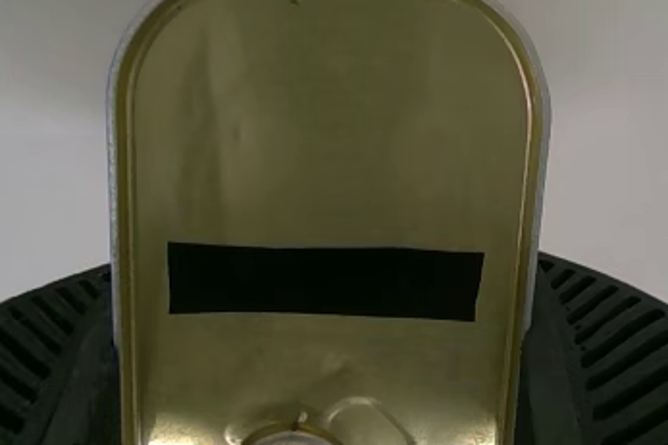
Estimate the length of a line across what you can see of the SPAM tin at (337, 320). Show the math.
Real size ≈ 5.3 cm
Edges: (113, 313), (525, 327)
Apparent size = sqrt((525 - 113)^2 + (327 - 313)^2) = 412 px
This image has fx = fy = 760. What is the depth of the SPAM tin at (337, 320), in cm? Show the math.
Distance from the camera = focal length * real size / apparent size = 760 * 5.3 / 412 = 9.8 cm
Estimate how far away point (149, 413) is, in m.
0.099
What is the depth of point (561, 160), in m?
0.203
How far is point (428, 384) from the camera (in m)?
0.100
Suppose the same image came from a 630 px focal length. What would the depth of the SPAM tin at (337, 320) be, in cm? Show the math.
Distance from the camera = focal length * real size / apparent size = 630 * 5.3 / 412 = 8.1 cm
